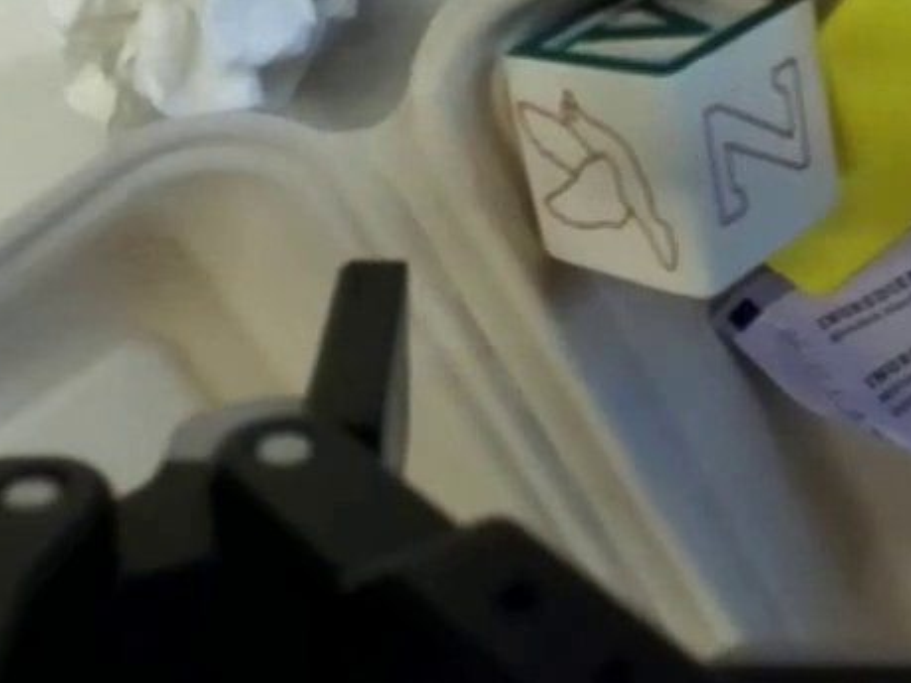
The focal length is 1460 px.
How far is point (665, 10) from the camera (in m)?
0.193
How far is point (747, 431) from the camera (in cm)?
23.6
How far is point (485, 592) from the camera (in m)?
0.092
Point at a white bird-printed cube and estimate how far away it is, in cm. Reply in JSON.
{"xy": [665, 84], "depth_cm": 17.2}
